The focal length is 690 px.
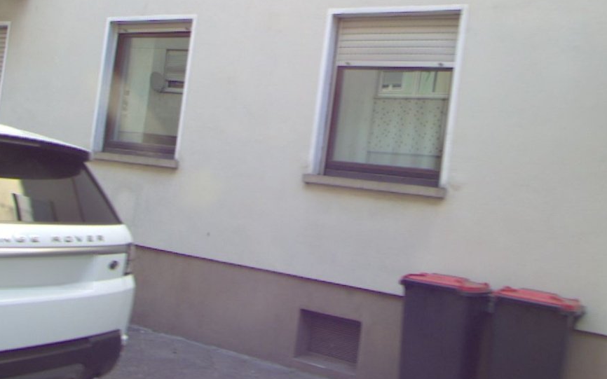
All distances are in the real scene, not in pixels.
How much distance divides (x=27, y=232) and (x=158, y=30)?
459cm

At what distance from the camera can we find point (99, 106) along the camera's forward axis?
25.2 ft

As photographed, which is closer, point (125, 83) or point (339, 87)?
point (339, 87)

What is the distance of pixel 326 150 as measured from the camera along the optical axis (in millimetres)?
6348

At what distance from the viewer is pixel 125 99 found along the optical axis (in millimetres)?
8057

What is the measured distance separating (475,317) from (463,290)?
0.28 metres

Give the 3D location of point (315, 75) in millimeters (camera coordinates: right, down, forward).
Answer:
(98, -995, 6294)

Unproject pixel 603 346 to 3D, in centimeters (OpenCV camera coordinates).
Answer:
(212, 107, 497)

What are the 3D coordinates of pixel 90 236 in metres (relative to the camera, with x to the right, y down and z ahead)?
(-1.13, 0.24, 3.61)

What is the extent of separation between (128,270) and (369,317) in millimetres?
2580

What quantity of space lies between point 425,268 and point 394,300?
0.37m

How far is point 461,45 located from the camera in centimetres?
567

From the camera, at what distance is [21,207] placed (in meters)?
3.27

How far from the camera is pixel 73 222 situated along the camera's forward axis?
353 cm

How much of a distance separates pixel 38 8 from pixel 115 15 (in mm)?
1339

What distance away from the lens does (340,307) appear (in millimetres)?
5992

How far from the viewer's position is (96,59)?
7727 mm

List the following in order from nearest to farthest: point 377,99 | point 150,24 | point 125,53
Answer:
point 377,99
point 150,24
point 125,53

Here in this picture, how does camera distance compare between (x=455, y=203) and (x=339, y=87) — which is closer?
(x=455, y=203)

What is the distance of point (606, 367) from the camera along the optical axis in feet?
16.3

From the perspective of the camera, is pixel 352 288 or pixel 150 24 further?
pixel 150 24

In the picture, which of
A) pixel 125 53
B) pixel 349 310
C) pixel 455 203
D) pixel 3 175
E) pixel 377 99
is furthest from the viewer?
pixel 125 53

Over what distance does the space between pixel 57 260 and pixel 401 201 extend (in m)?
3.17
